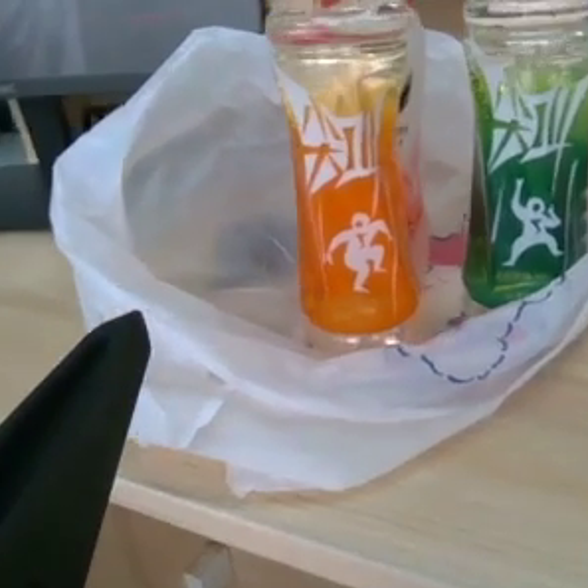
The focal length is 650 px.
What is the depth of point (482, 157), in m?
0.328
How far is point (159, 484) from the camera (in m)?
0.298
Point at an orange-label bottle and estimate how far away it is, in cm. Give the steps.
Location: (357, 274)
Edges: (340, 84), (362, 335)
Size in pixels = sqrt((362 - 340)^2 + (335 - 84)^2) = 252 px
Physical size: about 12.4 cm
Distance from the camera = focal length * physical size / size in pixels = 650 * 12.4 / 252 = 32.0 cm
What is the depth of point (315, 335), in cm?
36.4
